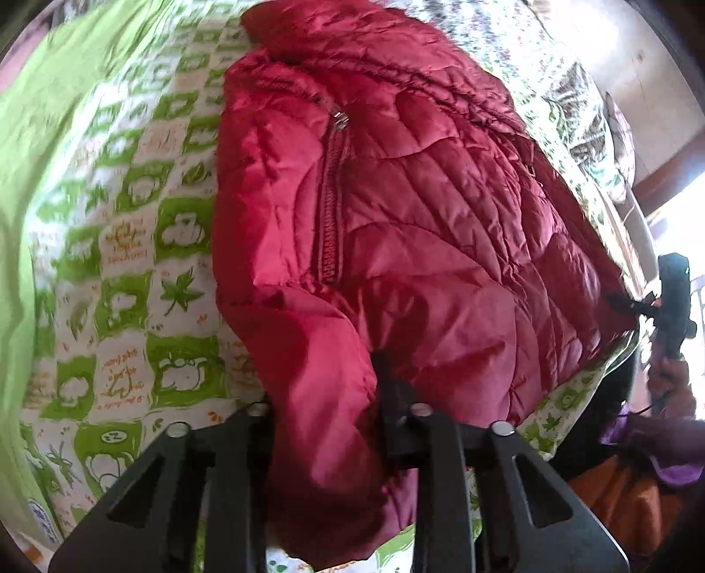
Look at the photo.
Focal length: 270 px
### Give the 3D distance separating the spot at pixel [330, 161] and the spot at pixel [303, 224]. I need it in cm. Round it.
6

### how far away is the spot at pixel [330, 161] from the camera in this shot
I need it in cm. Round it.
17

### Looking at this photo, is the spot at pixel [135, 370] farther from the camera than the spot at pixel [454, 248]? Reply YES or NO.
NO

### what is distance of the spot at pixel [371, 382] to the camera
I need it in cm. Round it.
9

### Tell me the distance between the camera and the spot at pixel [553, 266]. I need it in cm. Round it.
22

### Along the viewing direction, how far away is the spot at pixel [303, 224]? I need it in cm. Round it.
14

